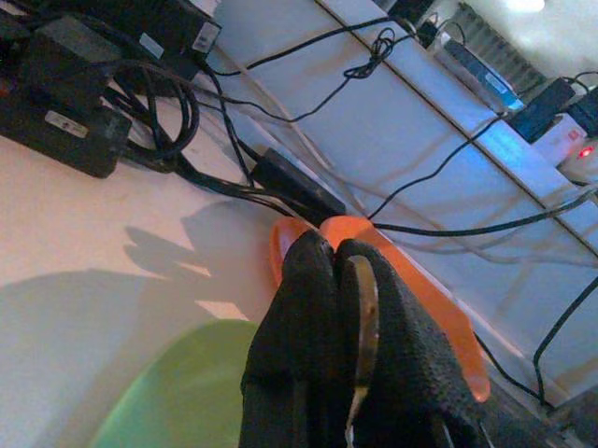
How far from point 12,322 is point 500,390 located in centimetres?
53.9

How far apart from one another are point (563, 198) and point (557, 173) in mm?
33

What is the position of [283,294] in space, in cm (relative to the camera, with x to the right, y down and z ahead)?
(-0.4, 1.3, 7.3)

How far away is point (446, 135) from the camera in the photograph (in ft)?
1.51

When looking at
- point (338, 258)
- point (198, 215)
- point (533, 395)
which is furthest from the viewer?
point (533, 395)

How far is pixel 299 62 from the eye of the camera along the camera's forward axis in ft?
1.53

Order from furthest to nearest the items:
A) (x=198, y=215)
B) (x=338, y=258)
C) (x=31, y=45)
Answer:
1. (x=198, y=215)
2. (x=31, y=45)
3. (x=338, y=258)

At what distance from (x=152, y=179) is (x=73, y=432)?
210mm

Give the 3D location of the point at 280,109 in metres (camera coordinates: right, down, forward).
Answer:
(-0.028, -0.156, 0.489)

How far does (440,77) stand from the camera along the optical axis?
1.422 ft

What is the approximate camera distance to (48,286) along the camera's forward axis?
0.19 metres

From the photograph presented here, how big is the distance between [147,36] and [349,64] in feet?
0.76

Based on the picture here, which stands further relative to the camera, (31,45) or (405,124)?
(405,124)

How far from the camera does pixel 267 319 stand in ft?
0.24

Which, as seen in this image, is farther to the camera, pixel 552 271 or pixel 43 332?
pixel 552 271

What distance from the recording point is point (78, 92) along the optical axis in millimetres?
234

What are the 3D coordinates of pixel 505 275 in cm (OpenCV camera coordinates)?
(27.5, 6.3, 51.1)

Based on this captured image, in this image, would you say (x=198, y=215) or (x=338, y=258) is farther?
(x=198, y=215)

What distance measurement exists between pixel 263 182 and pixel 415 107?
0.679 feet

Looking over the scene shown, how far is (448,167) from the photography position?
0.47 metres

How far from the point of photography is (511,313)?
528mm

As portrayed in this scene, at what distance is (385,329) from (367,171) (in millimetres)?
443

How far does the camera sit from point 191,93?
12.91 inches
